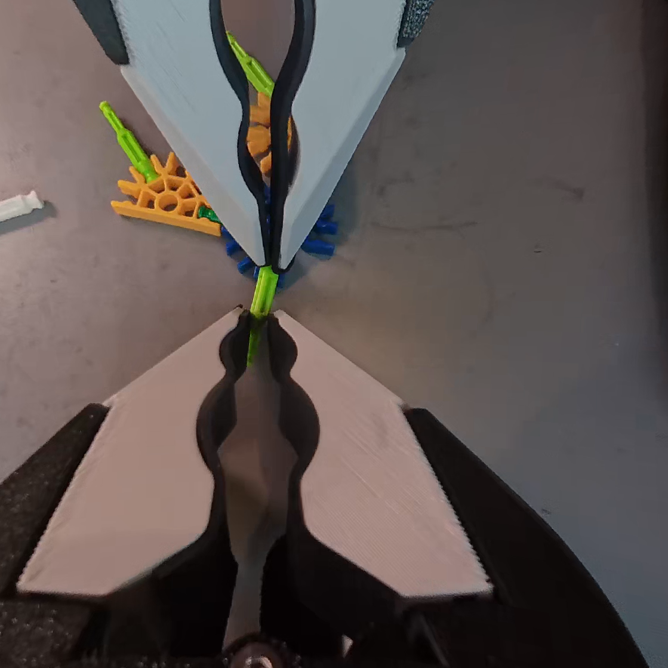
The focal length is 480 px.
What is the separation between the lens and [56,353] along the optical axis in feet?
0.47

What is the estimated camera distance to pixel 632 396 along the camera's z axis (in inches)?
6.40

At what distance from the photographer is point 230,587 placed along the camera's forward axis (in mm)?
130

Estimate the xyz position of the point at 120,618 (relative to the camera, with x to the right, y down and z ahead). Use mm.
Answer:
(-27, 37, 55)

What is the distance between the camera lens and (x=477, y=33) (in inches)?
7.78

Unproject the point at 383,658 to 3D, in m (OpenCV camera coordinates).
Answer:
(0.005, 0.039, 0.056)

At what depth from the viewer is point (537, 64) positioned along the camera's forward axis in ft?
0.64

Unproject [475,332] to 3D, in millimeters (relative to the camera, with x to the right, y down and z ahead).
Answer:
(43, 1, 163)

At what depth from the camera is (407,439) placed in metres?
0.09

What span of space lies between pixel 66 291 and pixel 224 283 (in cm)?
5.3

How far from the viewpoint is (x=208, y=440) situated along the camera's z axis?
0.09 meters

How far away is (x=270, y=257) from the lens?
0.15m

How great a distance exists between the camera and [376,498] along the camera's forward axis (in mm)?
78
